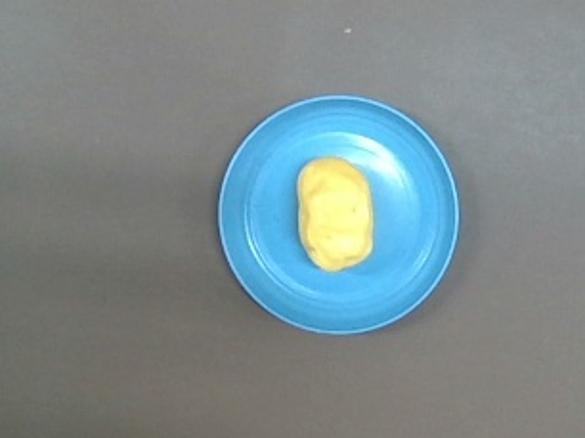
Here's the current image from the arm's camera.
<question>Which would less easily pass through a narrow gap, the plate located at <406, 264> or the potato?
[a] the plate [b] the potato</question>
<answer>[a] the plate</answer>
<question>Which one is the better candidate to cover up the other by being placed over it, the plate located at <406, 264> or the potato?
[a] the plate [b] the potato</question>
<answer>[a] the plate</answer>
